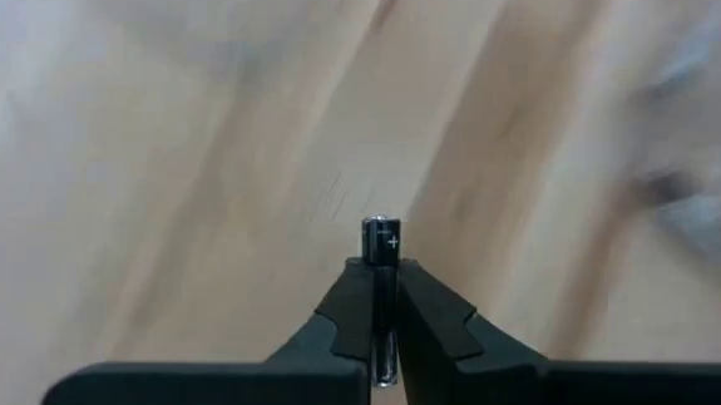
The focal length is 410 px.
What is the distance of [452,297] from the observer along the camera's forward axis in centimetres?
8.2

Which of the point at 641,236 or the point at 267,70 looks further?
the point at 641,236

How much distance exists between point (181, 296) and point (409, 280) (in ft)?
0.276

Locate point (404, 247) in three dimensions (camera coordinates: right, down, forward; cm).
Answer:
(1.6, 1.7, 15.1)

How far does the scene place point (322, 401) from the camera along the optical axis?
1.36 inches

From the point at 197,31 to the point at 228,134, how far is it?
0.128 feet

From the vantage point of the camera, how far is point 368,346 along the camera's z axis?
62 mm

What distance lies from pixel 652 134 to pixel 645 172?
17mm

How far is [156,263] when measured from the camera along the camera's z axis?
133mm

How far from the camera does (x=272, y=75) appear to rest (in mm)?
148

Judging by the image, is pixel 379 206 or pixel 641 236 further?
pixel 641 236

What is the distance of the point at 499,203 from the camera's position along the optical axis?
0.525 feet

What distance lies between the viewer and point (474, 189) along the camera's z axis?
158 millimetres

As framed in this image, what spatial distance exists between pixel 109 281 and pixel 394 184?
10.3 centimetres

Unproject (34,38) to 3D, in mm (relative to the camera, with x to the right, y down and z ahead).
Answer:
(-109, -55, 133)

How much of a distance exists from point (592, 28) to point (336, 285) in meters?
0.166

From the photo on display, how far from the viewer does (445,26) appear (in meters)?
0.163

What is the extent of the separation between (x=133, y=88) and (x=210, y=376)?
13.4 centimetres

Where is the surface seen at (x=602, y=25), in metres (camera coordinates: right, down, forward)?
(0.104, -0.076, 0.178)

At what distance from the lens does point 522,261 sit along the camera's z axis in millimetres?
159

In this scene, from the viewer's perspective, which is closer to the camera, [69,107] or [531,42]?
[69,107]
